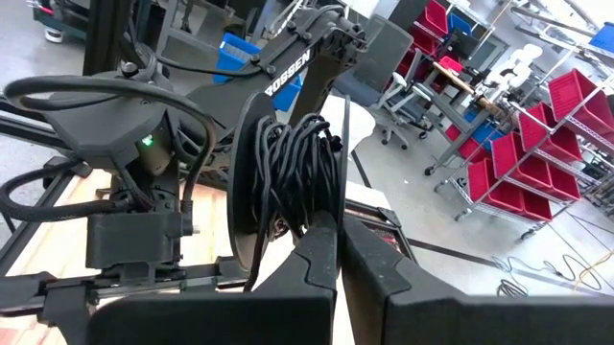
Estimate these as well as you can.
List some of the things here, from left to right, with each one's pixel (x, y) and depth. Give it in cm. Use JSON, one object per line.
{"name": "black cable", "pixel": [295, 173], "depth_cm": 11.9}
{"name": "gray office chair", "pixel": [368, 83], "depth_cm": 299.3}
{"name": "red plastic bin", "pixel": [422, 41], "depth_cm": 433.0}
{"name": "red plastic bin", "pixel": [434, 16], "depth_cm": 438.0}
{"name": "blue plastic bin", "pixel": [454, 21], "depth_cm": 456.0}
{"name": "red plastic bin", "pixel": [471, 145], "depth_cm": 333.0}
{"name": "blue plastic bin", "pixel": [482, 132], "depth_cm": 326.4}
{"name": "red plastic bin", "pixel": [507, 196], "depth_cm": 306.7}
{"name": "red plastic bin", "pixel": [507, 149], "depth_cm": 288.3}
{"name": "black cable", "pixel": [507, 266], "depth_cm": 284.4}
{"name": "red plastic bin", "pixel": [536, 208], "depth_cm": 331.2}
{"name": "red plastic bin", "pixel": [563, 144], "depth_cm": 275.1}
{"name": "red plastic bin", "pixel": [565, 187], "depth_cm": 315.5}
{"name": "red plastic bin", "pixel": [567, 91], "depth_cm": 254.3}

